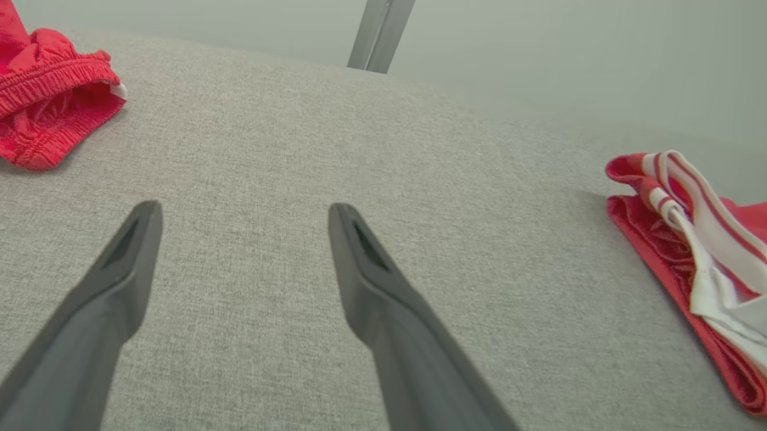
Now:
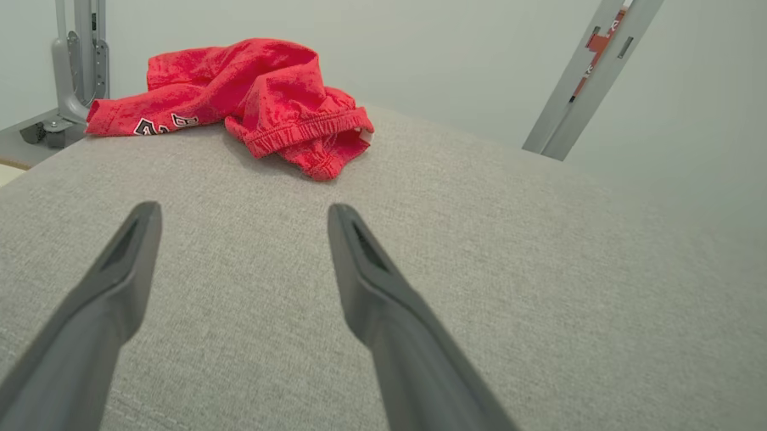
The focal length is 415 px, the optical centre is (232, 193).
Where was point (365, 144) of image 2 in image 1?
[119, 101]
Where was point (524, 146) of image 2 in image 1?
[349, 61]
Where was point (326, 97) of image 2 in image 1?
[28, 46]
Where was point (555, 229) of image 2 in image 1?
[350, 170]
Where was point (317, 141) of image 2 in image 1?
[19, 116]
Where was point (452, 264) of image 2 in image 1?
[212, 261]
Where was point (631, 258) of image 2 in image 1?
[435, 188]
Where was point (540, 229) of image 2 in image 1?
[333, 174]
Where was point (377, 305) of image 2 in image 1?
on the gripper
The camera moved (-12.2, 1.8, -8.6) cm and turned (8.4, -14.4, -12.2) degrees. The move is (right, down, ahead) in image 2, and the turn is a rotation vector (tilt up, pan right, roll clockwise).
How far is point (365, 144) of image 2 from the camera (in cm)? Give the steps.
In image 1: (119, 101)
Lens distortion: small
With the camera's turn undone = (119, 101) rotated by (-8.4, 14.4, 12.2) degrees = (241, 155)
Shift in x = 241 - 365 = -124 px
Pixels from centre = 241 - 232 = 9 px
Depth = (focal length * move right - pixels from centre * move ahead) / shift = (415 * (-12.2) - 9 * (-8.6)) / (-124) = (-5063 - (-77.4)) / (-124) = -4985.6 / (-124) = 40.2 cm
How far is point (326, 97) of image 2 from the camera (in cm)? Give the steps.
In image 1: (28, 46)
Lens distortion: small
With the camera's turn undone = (28, 46) rotated by (-8.4, 14.4, 12.2) degrees = (175, 95)
Shift in x = 175 - 326 = -151 px
Pixels from centre = 175 - 232 = -57 px
Depth = (focal length * move right - pixels from centre * move ahead) / shift = (415 * (-12.2) - (-57) * (-8.6)) / (-151) = (-5063 - 490.2) / (-151) = -5553.2 / (-151) = 36.8 cm
